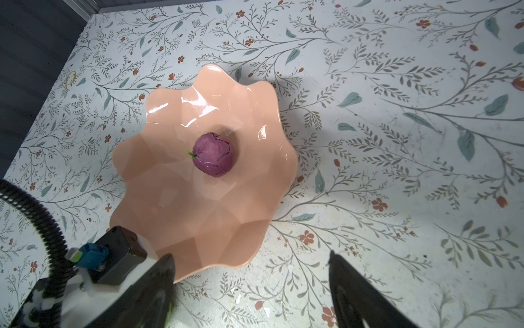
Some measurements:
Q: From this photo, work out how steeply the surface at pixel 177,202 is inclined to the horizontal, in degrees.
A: 24
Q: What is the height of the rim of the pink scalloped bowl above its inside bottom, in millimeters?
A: 59
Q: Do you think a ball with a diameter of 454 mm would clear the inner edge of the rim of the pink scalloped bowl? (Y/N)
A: N
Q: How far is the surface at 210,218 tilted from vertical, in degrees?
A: 62
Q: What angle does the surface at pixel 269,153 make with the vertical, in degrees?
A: 49
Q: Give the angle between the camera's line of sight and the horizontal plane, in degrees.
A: 69
